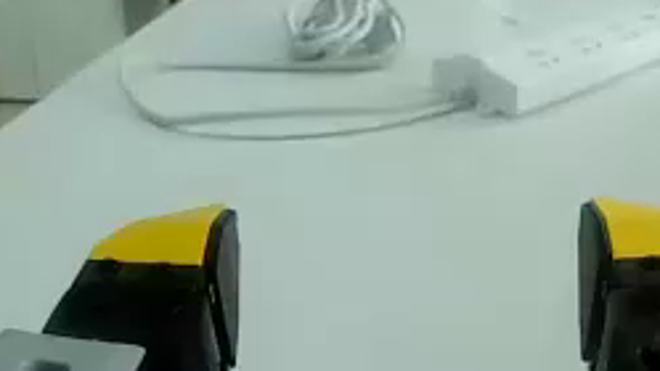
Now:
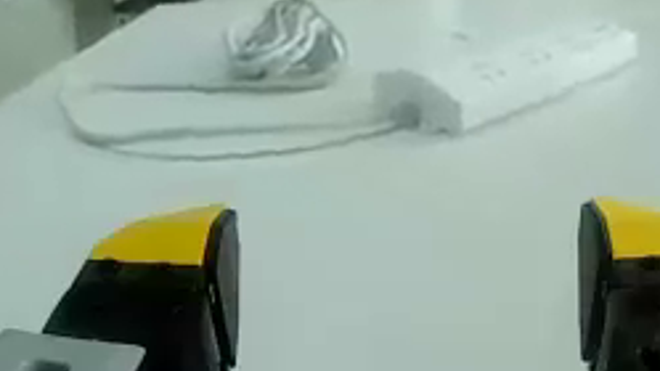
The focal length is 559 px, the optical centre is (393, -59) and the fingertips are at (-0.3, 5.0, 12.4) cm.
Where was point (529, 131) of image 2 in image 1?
[581, 115]
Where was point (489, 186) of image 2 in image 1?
[542, 171]
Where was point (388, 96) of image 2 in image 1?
[446, 81]
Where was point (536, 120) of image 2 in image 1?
[589, 105]
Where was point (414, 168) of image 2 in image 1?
[467, 151]
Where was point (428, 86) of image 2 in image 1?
[484, 70]
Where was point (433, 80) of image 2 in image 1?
[488, 65]
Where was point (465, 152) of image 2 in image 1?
[519, 136]
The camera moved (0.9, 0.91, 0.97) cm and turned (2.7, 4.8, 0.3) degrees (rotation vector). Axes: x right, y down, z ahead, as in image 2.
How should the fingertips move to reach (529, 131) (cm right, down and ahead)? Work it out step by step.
Same point in image 1: (581, 115)
Lens distortion: too large to triangulate
Depth ~ 32.4 cm
Right of the camera ~ 8.4 cm
Down from the camera ~ 11.7 cm
From the fingertips = (right, down, depth) - fingertips = (8.4, 11.7, 32.4) - (-0.3, 5.0, 12.4) = (8.7, 6.7, 20.0) cm
Between the fingers? no
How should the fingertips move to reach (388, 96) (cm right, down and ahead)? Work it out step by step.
Same point in image 1: (446, 81)
Lens distortion: too large to triangulate
Depth ~ 38.0 cm
Right of the camera ~ -0.4 cm
Down from the camera ~ 10.8 cm
From the fingertips = (right, down, depth) - fingertips = (-0.4, 10.8, 38.0) - (-0.3, 5.0, 12.4) = (-0.1, 5.8, 25.6) cm
Between the fingers? no
